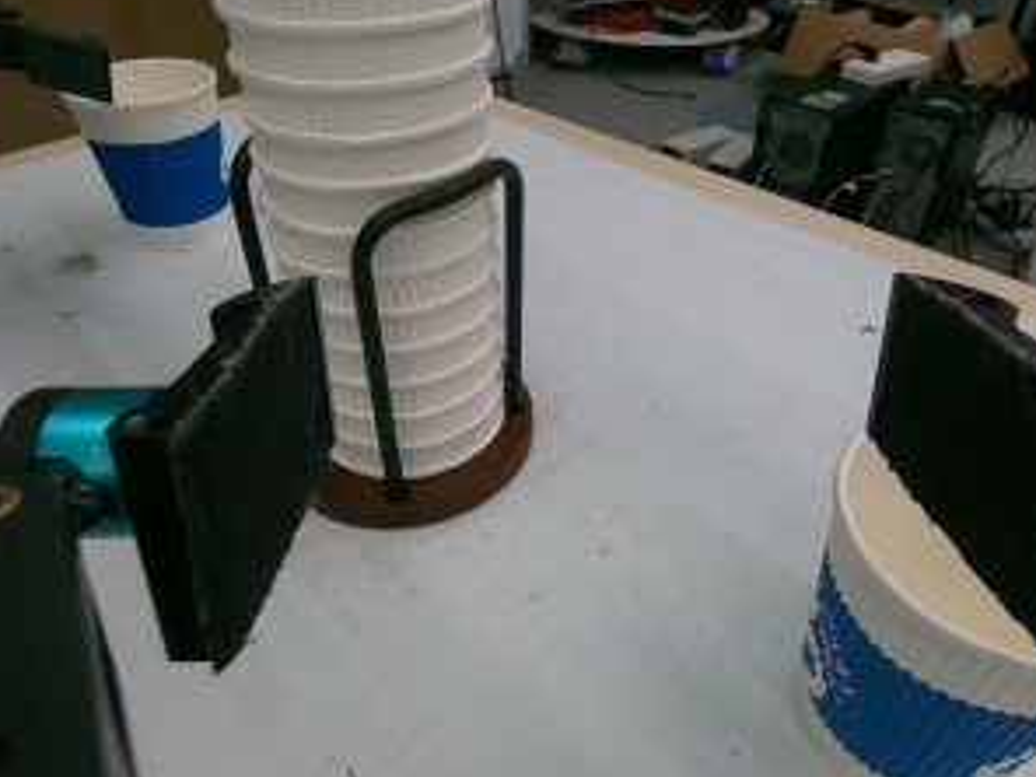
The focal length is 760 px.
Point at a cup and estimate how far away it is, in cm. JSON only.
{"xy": [152, 134], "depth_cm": 40.9}
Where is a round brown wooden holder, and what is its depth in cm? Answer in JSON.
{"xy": [355, 502], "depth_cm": 28.1}
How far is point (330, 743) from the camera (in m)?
0.222
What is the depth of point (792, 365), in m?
0.368
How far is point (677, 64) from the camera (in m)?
3.052
